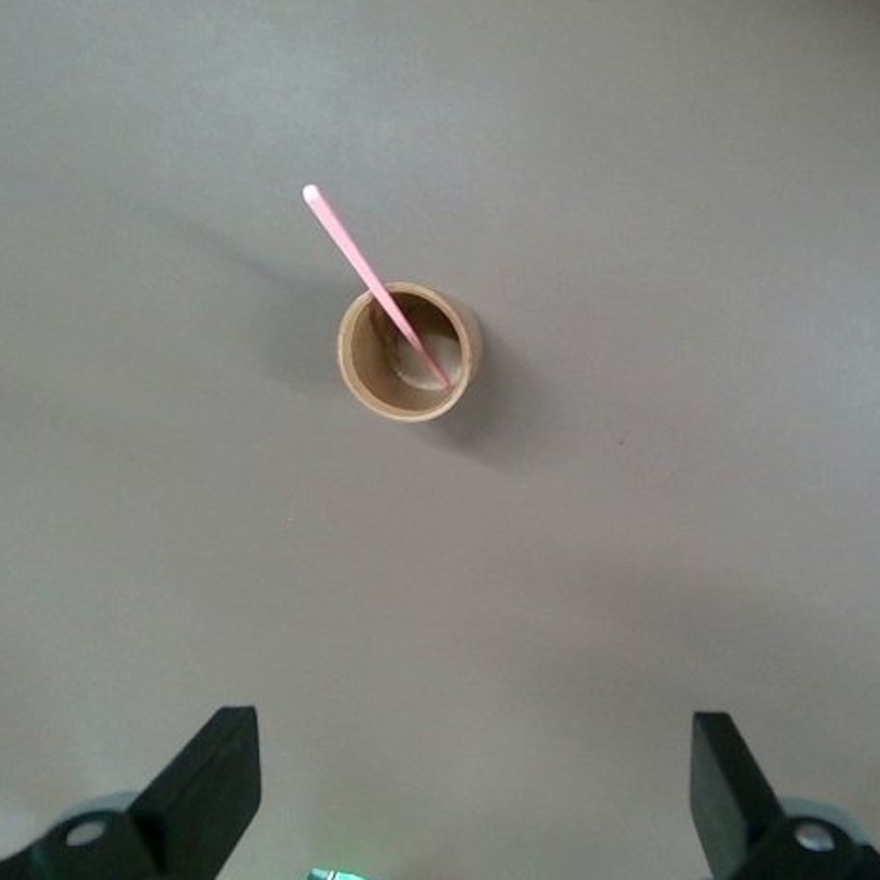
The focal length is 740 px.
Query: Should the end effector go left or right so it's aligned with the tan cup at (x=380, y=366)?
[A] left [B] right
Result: [A] left
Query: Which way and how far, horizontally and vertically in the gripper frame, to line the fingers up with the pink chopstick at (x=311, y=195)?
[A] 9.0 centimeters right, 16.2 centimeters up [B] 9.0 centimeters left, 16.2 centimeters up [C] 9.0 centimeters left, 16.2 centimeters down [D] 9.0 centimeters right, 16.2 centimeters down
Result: [B] 9.0 centimeters left, 16.2 centimeters up
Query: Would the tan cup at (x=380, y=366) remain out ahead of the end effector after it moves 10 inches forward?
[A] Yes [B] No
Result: [A] Yes
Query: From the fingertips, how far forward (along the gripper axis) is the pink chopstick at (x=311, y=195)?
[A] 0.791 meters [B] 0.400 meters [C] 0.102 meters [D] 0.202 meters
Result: [D] 0.202 meters
